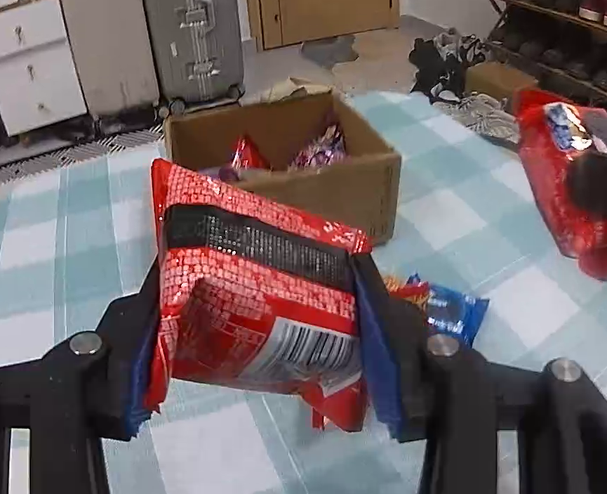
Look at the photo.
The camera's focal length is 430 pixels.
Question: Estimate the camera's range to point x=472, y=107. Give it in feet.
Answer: 6 feet

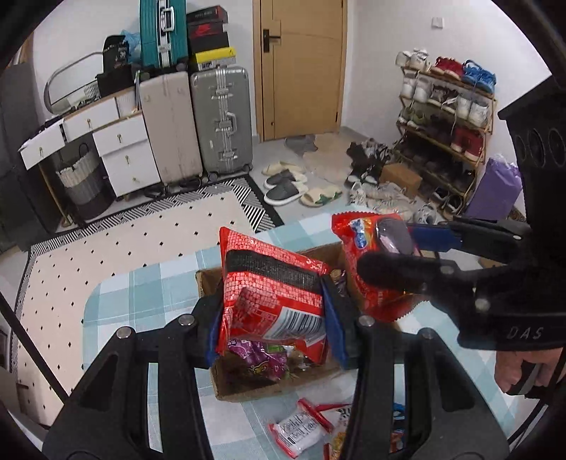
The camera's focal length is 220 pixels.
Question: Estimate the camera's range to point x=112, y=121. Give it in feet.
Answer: 4 feet

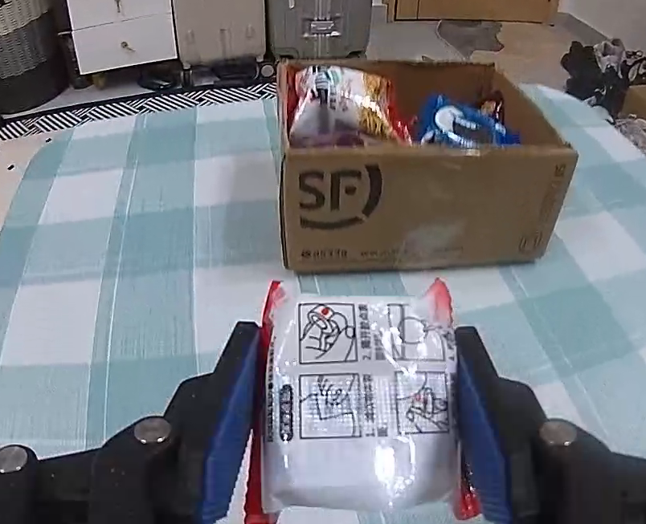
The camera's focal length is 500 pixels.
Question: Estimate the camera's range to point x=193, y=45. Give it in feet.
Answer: 6 feet

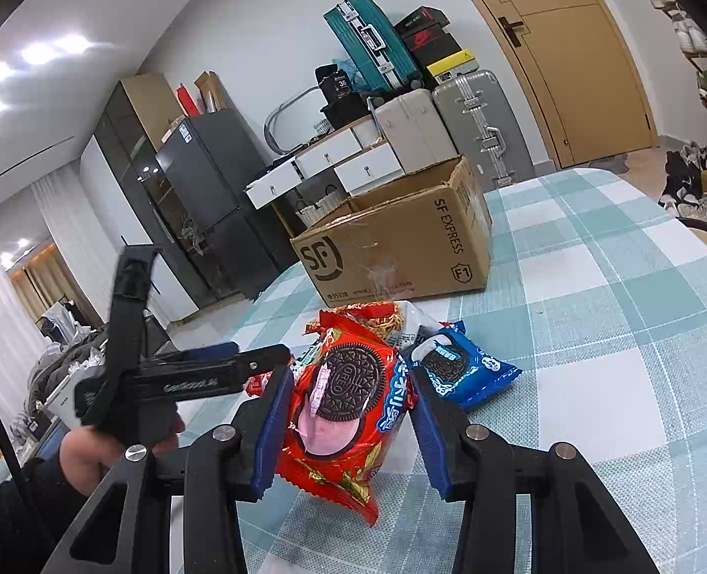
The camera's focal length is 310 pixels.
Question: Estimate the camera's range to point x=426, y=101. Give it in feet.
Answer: 5 feet

